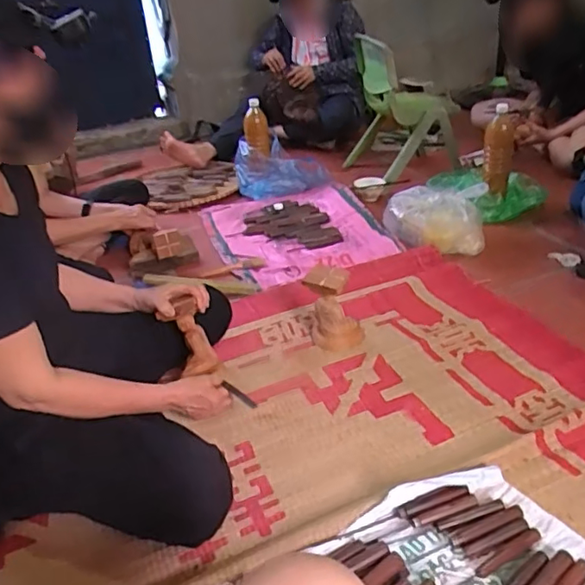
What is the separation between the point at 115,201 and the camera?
1.704 metres

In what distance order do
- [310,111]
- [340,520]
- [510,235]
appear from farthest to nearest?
[310,111] > [510,235] > [340,520]

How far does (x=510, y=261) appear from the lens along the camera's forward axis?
152.9cm

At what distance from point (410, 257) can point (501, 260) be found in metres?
0.240

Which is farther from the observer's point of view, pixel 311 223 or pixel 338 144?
pixel 338 144

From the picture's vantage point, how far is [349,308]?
135.4 cm

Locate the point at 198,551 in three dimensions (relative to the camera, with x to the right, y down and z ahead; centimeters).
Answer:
(-13.5, 37.4, 82.8)

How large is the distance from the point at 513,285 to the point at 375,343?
0.424 meters

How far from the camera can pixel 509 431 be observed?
97.3 centimetres

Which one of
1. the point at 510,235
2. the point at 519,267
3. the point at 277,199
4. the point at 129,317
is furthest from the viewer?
the point at 277,199

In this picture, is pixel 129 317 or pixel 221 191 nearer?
pixel 129 317

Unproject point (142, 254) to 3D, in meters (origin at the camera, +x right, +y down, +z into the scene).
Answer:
(-0.418, -0.107, 1.603)

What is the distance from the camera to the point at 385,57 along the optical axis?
183.7cm

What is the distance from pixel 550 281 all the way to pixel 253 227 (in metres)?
0.887

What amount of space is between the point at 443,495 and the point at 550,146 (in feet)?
5.645

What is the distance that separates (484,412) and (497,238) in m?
0.735

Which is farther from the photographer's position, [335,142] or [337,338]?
[335,142]

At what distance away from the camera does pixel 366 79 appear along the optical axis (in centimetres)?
212.5

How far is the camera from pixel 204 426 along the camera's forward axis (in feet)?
3.455

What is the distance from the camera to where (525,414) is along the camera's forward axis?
3.380 ft

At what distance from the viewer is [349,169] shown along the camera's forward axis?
231.4 centimetres

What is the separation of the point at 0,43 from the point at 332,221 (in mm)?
1216

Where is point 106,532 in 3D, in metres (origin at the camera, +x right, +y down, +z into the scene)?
(-0.275, 0.355, 0.848)
